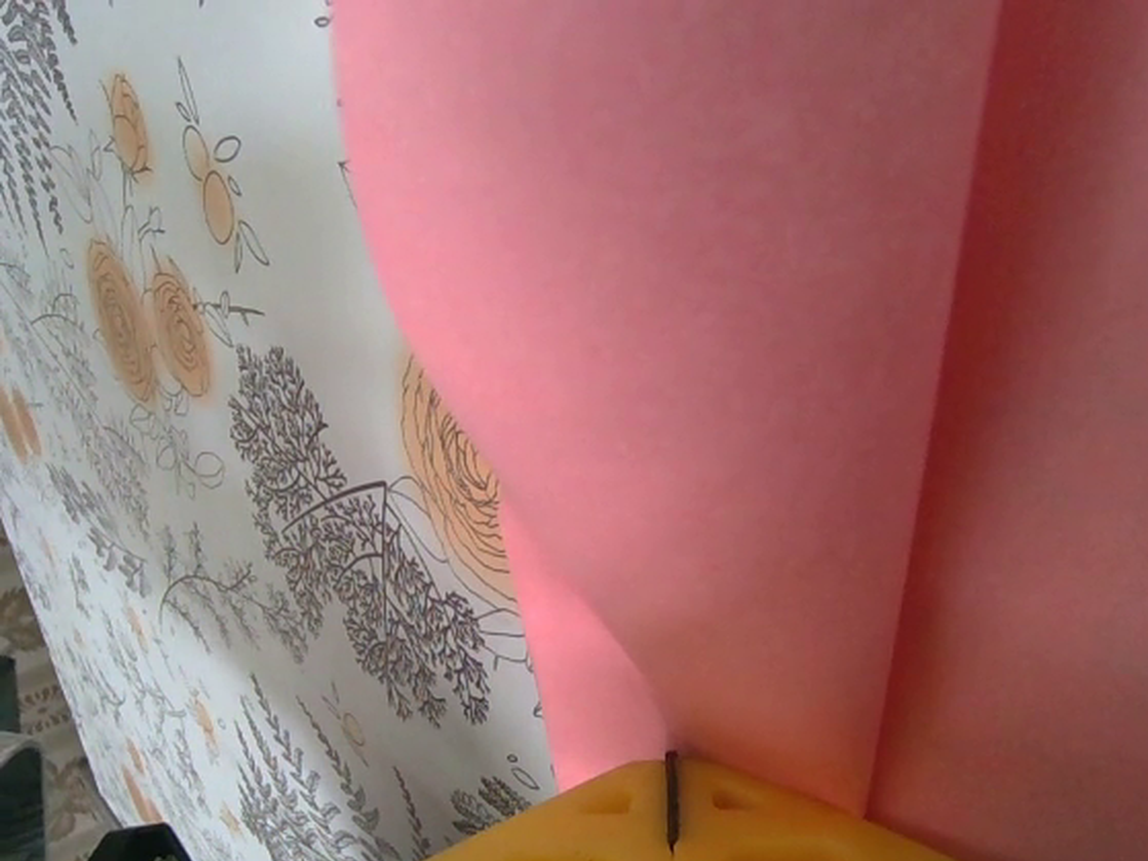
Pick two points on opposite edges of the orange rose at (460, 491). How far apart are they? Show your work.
True size ≈ 3.5 cm
Edge pixels: (413, 360), (500, 601)
Size in the image = √((500 − 413)² + (601 − 360)²) = 256 px
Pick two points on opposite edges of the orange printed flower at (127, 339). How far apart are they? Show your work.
True size ≈ 3.9 cm
Edge pixels: (100, 239), (144, 402)
Size in the image = √((144 − 100)² + (402 − 239)²) = 169 px
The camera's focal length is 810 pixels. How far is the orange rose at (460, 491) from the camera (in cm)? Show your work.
Depth = focal length × true size ÷ size in the image = 810 × 3.5 ÷ 256 = 11.1 cm
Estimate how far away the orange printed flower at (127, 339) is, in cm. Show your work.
Depth = focal length × true size ÷ size in the image = 810 × 3.9 ÷ 169 = 18.7 cm
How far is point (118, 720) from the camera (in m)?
0.386
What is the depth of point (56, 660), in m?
0.482
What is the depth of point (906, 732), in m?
0.071
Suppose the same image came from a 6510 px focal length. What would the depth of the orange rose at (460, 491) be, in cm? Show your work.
Depth = focal length × true size ÷ size in the image = 6510 × 3.5 ÷ 256 = 89.0 cm
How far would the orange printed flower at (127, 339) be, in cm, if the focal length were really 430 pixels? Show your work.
Depth = focal length × true size ÷ size in the image = 430 × 3.9 ÷ 169 = 9.9 cm
